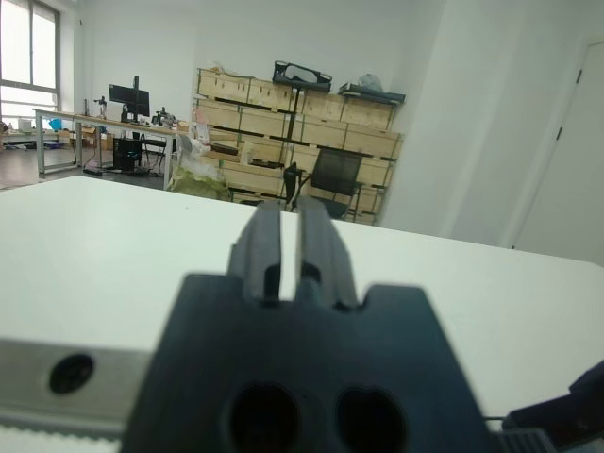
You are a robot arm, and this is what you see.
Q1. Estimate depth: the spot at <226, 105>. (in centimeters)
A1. about 275.6 cm

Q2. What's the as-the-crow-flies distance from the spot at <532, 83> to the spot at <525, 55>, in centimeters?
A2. about 21.3 cm

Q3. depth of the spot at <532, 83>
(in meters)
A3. about 2.000 m

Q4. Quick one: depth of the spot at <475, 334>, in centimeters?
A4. about 32.9 cm

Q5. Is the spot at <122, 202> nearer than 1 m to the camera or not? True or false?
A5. true

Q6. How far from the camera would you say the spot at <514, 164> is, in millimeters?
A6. about 2158 mm

